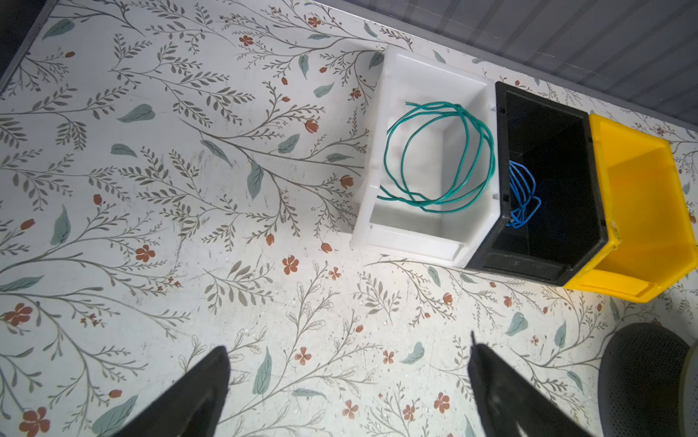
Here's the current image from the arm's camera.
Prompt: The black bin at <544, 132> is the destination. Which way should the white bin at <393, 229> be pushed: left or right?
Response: right

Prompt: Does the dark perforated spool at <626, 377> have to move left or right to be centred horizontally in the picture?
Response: left

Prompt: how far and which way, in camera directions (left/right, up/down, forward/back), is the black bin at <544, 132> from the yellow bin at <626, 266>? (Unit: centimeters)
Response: 11.6 left, 15.4 up, 1.3 back

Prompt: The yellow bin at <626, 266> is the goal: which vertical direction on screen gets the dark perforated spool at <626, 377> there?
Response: up

